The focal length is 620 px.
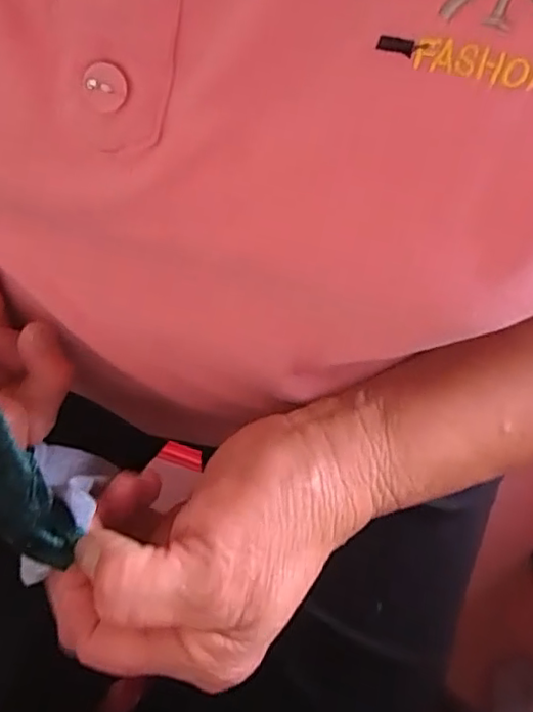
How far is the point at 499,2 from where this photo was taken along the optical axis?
12.5 cm

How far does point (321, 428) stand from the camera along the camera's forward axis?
23.6cm

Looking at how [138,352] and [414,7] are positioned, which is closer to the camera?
[414,7]

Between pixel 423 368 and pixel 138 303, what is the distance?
0.12m

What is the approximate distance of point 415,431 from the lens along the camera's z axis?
234mm

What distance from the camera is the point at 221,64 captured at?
145 millimetres

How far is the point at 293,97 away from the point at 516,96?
0.05m

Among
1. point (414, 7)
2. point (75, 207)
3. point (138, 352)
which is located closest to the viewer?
point (414, 7)

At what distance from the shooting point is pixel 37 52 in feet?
0.50

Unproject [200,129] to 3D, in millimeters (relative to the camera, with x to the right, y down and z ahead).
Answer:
(-18, -60, 157)

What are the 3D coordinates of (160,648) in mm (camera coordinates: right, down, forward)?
(-36, 96, 216)

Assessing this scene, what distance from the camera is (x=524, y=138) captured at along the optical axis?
0.14 metres

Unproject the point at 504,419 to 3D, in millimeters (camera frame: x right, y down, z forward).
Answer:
(87, 22, 236)

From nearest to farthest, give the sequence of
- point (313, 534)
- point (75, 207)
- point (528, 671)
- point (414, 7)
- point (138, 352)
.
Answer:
point (414, 7), point (75, 207), point (313, 534), point (138, 352), point (528, 671)

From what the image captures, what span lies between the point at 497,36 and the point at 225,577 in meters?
0.17

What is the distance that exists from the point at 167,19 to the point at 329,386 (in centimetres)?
16.1

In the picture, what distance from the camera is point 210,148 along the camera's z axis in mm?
160

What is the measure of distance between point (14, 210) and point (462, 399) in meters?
0.18

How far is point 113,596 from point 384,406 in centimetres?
11.7

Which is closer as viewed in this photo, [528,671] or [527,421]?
[527,421]

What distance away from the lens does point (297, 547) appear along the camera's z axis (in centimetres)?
21.6

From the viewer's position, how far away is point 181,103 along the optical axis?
0.15m
